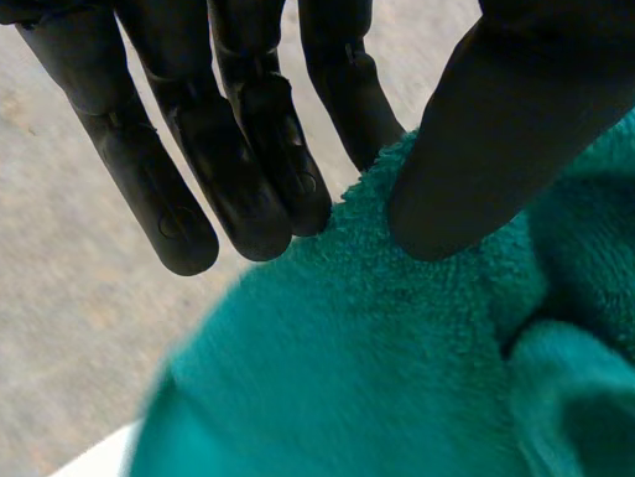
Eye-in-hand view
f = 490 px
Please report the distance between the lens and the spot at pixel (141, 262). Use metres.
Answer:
That's 0.629 m.
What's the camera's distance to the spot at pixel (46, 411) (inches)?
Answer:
It's about 24.1 in away.
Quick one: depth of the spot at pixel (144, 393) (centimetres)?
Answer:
The camera is 65.1 cm from the spot at pixel (144, 393).
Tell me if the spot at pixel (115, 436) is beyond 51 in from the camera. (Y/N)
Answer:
N.
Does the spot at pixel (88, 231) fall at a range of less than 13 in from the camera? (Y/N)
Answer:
N.
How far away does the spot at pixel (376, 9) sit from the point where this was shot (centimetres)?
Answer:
It's 69.2 cm away.
